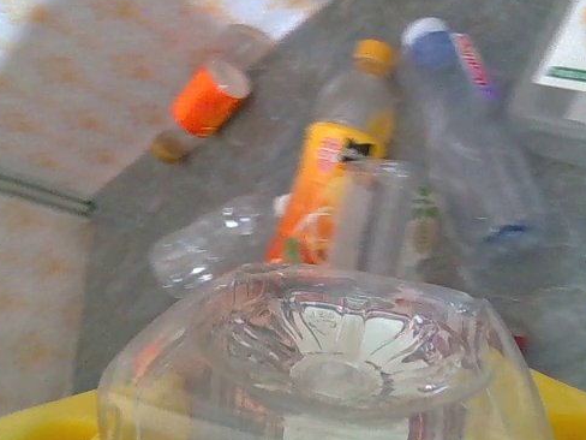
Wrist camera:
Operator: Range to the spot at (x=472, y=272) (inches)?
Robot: Approximately 11.8in.
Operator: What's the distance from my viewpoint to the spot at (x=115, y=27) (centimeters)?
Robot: Somewhere near 53.2cm.
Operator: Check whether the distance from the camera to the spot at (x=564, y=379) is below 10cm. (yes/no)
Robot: no
